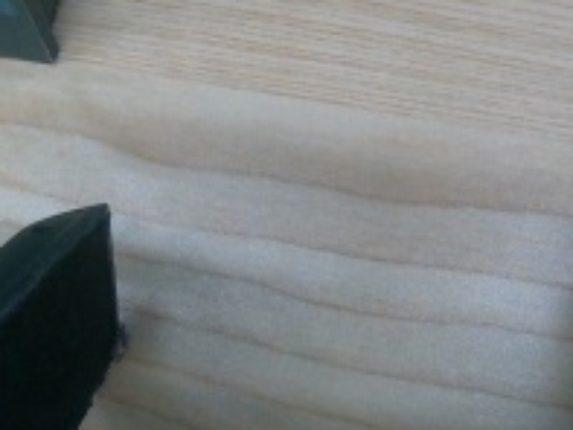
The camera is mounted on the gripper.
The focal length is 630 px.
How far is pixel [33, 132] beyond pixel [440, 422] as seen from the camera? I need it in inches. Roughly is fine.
1

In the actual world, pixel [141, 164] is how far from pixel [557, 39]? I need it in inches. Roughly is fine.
3

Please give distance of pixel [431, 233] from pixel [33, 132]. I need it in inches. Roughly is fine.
3

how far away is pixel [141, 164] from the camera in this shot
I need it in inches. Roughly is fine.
5

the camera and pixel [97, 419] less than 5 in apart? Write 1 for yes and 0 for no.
1

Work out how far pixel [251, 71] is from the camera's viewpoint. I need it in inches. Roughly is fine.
5

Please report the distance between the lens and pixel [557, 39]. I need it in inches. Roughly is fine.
5

